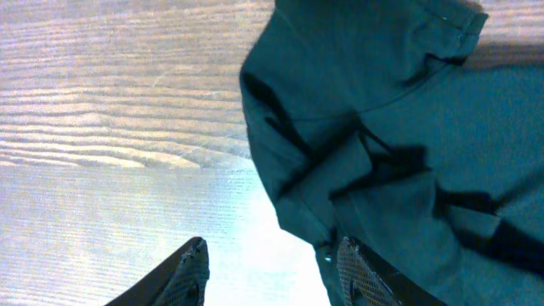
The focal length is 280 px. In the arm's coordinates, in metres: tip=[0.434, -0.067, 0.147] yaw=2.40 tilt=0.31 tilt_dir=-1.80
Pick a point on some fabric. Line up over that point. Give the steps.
Fabric: at (395, 136)
Where the gripper would land: (299, 161)
Error right in the image ~ 0.077 m
Error up in the image ~ 0.023 m
Image right, in the arm's axes = (cos(yaw), sin(yaw)) = (cos(2.40), sin(2.40)) = (-0.737, 0.675)
Image up, in the arm's axes = (-sin(yaw), cos(yaw)) = (-0.675, -0.737)
Move = error right * image right + error up * image up = 0.077 * (-0.737, 0.675) + 0.023 * (-0.675, -0.737) = (-0.072, 0.035) m
Goal = tip + move = (0.434, -0.067) + (-0.072, 0.035) = (0.362, -0.032) m
Distance to move = sqrt((-0.072)**2 + 0.035**2) = 0.080 m
Lined up already (within 0.02 m)? 0.080 >= 0.02, so no
